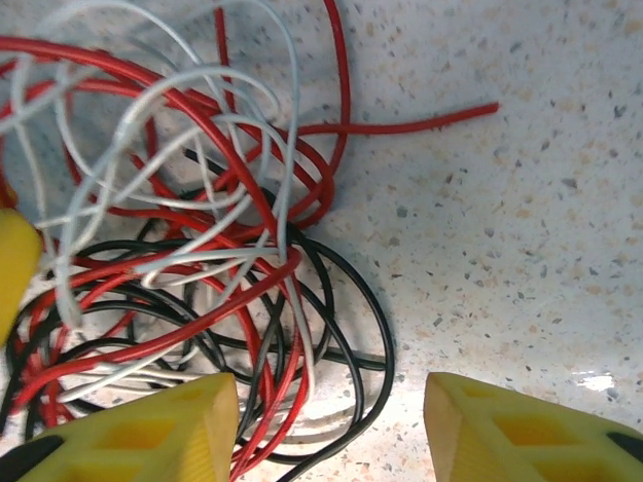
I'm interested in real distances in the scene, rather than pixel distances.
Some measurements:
The distance separating the spot at pixel (558, 187) and the spot at pixel (16, 134) is roughly 21.5 cm.
Depth-wise, the spot at pixel (277, 301) exceeds the spot at pixel (528, 434) by 7.0 cm.
From where the picture was taken, the spot at pixel (361, 195) is about 13.7 cm away.
Along the camera's viewing axis, the spot at pixel (558, 187) is 12.0 cm out.
The camera is separated from the spot at pixel (404, 21) by 12.7 cm.
Seen from the camera, the spot at pixel (16, 134) lies at a depth of 17.7 cm.
The spot at pixel (99, 11) sits 15.8 cm from the camera.
Going straight from the spot at pixel (99, 11) to the spot at pixel (528, 434) covers 19.7 cm.
